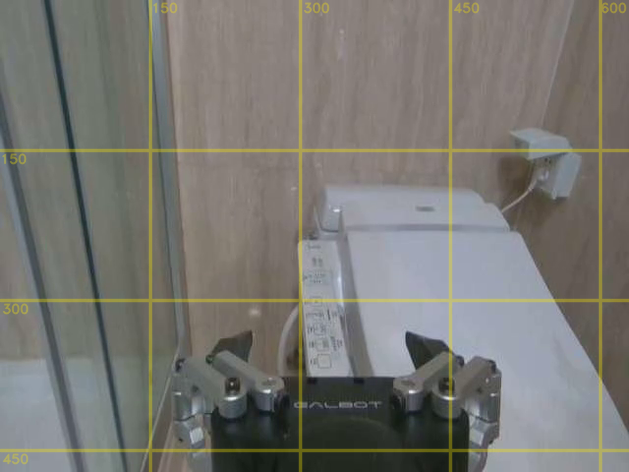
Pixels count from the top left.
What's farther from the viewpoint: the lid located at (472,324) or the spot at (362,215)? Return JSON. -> {"answer": "spot at (362,215)"}
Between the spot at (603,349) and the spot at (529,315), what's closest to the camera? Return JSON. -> {"answer": "spot at (529,315)"}
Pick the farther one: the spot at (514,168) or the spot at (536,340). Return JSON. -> {"answer": "spot at (514,168)"}
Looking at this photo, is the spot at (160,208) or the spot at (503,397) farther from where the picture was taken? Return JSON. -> {"answer": "spot at (160,208)"}
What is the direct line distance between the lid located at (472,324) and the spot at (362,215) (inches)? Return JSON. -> {"answer_in": 10.5}
